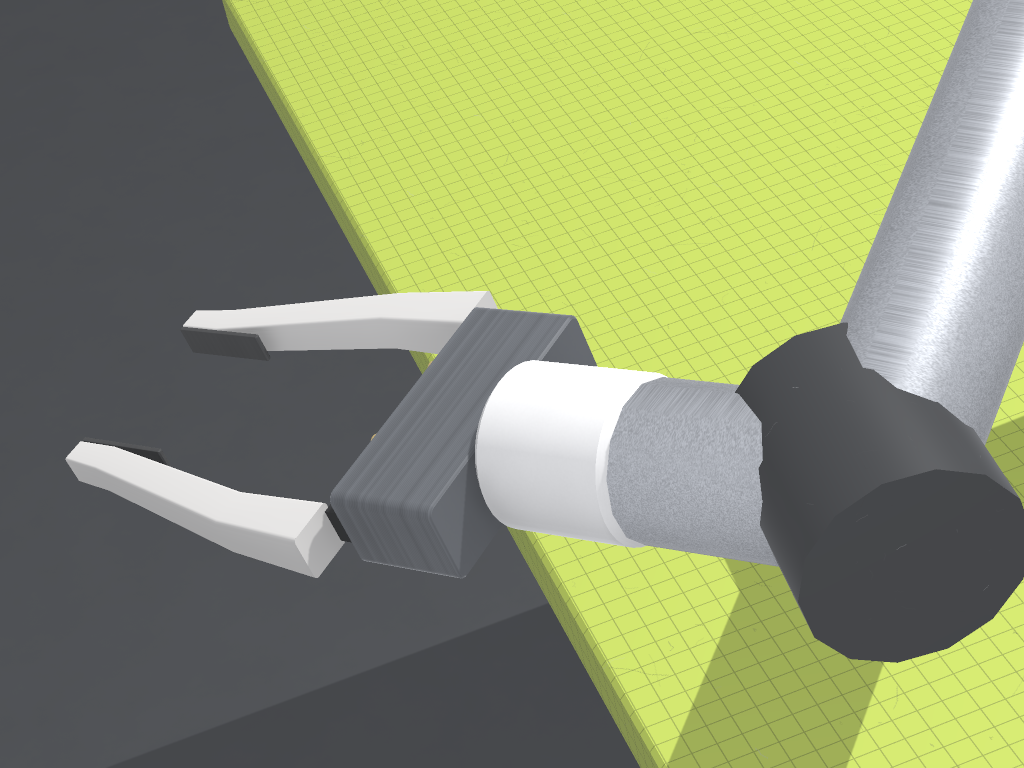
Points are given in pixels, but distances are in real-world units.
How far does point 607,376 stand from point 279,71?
23.25 inches

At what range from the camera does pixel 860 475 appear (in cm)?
54.5

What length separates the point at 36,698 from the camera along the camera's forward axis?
69.77 inches

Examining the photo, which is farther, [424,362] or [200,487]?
[424,362]

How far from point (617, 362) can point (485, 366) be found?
0.243m

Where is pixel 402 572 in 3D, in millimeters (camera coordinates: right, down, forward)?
(-92, 159, 1816)

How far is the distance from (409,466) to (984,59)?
8.06 inches

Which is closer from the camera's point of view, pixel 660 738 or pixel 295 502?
pixel 295 502

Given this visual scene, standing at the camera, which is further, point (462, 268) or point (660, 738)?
point (462, 268)

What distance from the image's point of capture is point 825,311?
90.7 cm

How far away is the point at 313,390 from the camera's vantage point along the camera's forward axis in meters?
2.048

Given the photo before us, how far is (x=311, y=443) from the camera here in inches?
78.04

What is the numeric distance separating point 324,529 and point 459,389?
0.059m

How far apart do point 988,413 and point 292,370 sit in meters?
1.536

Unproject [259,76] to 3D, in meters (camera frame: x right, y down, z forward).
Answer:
(-0.143, -0.174, 1.218)

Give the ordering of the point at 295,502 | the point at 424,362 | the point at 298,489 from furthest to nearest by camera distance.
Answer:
the point at 298,489 → the point at 424,362 → the point at 295,502

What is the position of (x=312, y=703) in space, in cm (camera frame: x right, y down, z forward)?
(-15.8, 25.3, 170.9)

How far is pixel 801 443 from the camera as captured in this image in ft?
1.856

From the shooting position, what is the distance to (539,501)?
62.5cm

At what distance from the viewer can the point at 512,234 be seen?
0.998 metres

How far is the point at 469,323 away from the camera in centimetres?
68.9

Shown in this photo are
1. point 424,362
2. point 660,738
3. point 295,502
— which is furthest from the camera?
point 424,362

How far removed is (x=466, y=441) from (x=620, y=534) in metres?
0.056
